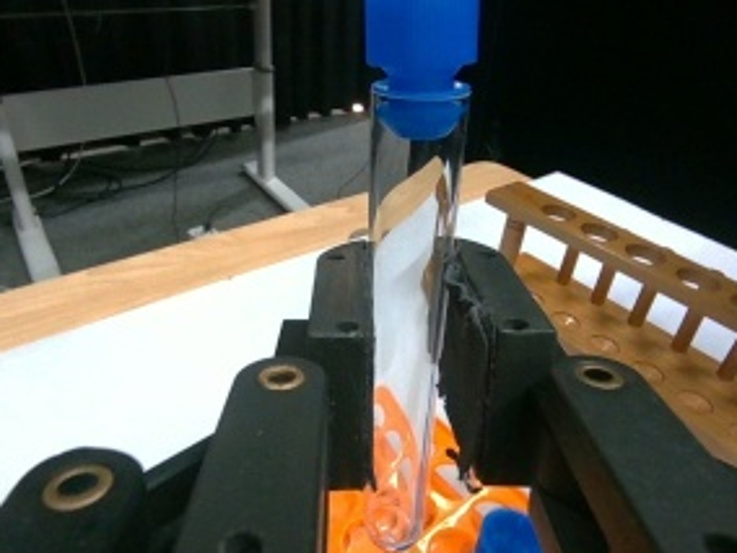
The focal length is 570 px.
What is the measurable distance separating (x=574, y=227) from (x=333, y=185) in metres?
1.693

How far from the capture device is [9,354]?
13.32 inches

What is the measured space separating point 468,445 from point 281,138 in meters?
2.325

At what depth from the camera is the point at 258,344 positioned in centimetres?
36.5

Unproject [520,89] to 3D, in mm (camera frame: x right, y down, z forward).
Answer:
(355, -438, 1324)

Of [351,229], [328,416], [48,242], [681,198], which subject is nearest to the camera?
[328,416]

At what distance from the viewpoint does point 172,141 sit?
2188 millimetres

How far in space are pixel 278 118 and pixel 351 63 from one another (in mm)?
413

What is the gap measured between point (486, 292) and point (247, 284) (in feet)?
1.157

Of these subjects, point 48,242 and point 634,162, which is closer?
point 634,162

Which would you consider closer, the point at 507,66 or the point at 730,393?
the point at 730,393

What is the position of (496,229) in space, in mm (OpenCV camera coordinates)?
(116, -43, 515)

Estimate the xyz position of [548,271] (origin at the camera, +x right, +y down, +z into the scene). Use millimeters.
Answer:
(137, -4, 434)

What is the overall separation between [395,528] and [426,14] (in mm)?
87

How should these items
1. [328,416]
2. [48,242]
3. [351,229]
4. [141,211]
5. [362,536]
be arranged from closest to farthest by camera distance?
[328,416] < [362,536] < [351,229] < [48,242] < [141,211]

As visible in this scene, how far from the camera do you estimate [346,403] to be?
0.079 metres

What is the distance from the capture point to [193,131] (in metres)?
2.206

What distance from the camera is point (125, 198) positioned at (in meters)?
1.794

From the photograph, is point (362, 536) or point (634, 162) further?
point (634, 162)

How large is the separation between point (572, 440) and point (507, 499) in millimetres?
181

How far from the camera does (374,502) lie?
10.2 centimetres

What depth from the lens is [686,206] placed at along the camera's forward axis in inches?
39.59

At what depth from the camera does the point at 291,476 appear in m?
0.055
